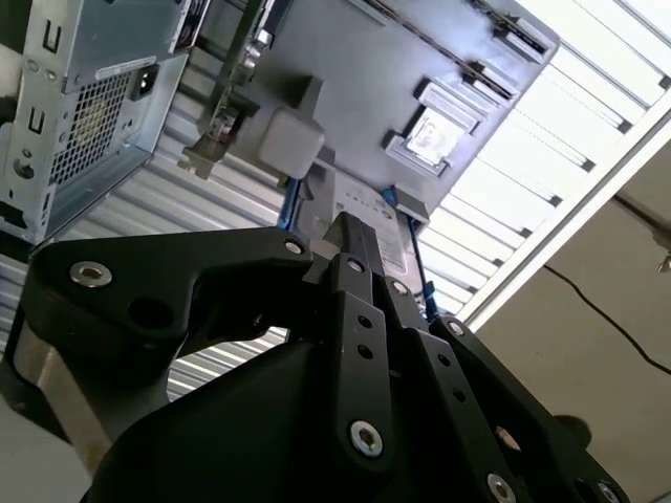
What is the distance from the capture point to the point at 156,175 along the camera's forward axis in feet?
1.227

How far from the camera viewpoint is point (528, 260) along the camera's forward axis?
0.418m

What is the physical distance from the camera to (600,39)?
1.024 ft

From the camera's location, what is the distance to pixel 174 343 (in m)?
0.068

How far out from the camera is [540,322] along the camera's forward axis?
1497mm

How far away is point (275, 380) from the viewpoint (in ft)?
0.243

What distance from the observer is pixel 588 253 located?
1.328m

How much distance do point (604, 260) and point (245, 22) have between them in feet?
4.667

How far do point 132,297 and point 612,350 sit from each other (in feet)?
6.224

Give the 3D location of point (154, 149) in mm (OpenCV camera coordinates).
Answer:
(-158, -89, 362)

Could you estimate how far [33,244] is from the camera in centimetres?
21.9

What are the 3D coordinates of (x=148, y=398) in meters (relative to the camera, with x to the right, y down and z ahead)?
(-0.030, 0.024, 0.067)

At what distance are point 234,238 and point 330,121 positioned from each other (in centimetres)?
26.0

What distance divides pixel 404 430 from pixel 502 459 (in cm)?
1.8

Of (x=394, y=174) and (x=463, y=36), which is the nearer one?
(x=463, y=36)

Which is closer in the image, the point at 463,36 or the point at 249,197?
the point at 463,36

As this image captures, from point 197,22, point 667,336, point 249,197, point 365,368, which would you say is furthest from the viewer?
point 667,336

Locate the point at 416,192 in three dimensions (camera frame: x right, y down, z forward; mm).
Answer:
(73, -52, 370)

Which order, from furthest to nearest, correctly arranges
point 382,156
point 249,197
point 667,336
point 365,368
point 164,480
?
point 667,336, point 249,197, point 382,156, point 365,368, point 164,480

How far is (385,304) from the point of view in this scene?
116mm

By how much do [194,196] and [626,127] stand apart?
38.3 centimetres

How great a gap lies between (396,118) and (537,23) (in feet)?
0.399

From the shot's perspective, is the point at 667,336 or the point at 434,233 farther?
the point at 667,336
